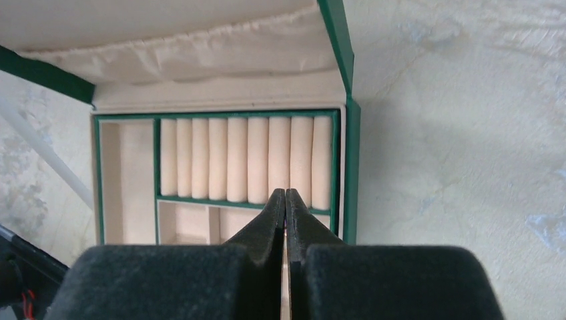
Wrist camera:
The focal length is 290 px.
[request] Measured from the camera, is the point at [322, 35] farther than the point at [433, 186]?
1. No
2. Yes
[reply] 1
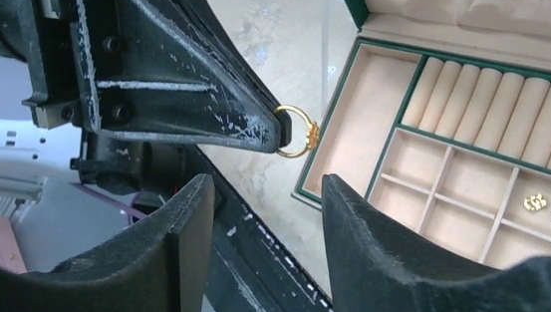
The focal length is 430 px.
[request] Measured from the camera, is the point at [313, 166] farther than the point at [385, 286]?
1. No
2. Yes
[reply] 2
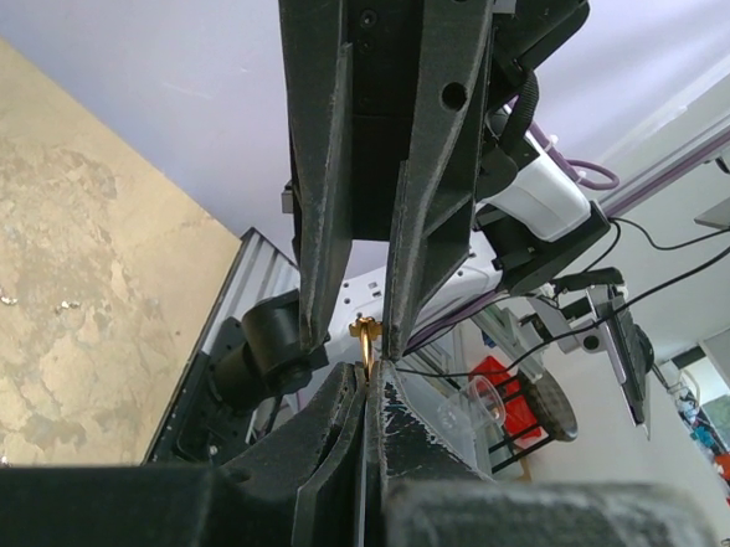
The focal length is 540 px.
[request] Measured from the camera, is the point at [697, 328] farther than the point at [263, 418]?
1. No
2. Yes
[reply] 2
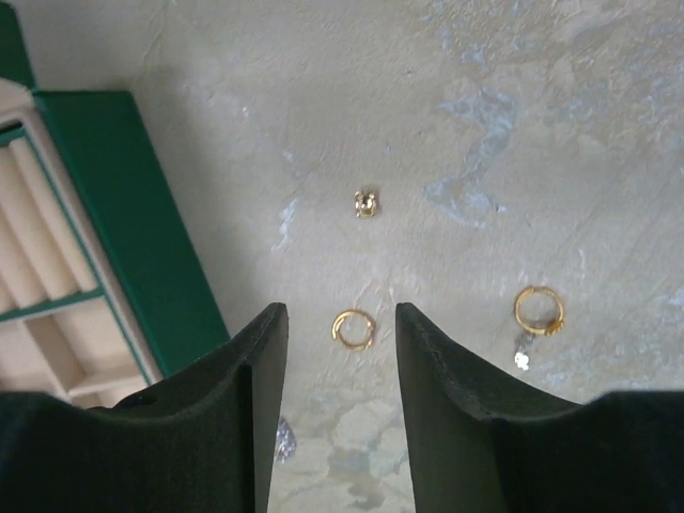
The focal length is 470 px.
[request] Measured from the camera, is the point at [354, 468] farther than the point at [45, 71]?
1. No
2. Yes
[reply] 2
